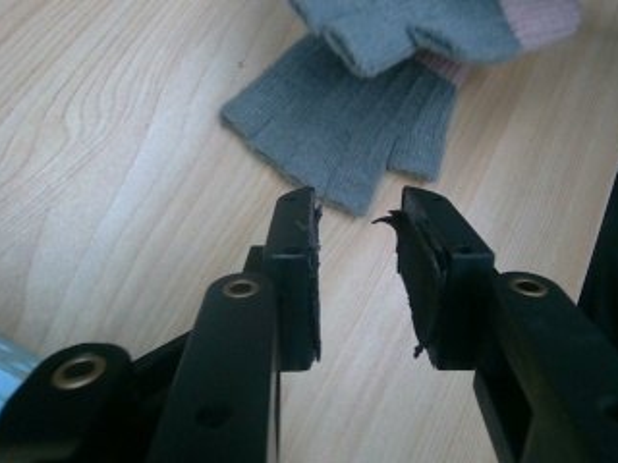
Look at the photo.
(1) How far does the camera sit from point (302, 68)? Measure in mm.
Solution: 231 millimetres
(2) At what distance from the camera does point (259, 54) appear? Measure in mm.
Solution: 238 millimetres
(3) In terms of distance from the camera, by what margin does point (551, 228) exceed point (168, 209)? Measure in mm.
Solution: 39 millimetres
(4) Which sits in front relative to the camera, point (47, 47) or point (8, 288)?
Solution: Point (8, 288)
(5) Please determine how far apart point (101, 139) and point (47, 47) are. Measure in mm.
Solution: 58 millimetres
(6) Is point (101, 139) less than 400 millimetres out from the lens? True or false?
Solution: True
(7) I'm wondering how far point (259, 54) is from point (551, 228). Measure in mm.
Solution: 198 millimetres
(8) What is the true 3D distance from point (168, 209) to point (8, 288)? Measure in mm.
Solution: 72 millimetres
